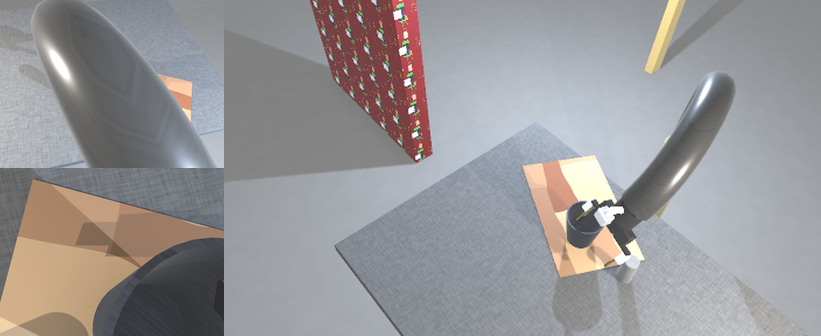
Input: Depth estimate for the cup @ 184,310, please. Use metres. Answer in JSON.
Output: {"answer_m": 0.181}
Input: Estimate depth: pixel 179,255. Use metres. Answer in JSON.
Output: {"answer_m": 0.110}
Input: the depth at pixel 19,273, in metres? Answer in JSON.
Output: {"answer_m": 0.165}
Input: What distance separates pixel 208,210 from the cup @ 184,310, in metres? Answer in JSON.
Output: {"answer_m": 0.075}
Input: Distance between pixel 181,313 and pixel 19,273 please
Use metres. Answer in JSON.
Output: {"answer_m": 0.105}
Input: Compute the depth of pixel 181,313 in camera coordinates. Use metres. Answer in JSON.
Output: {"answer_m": 0.184}
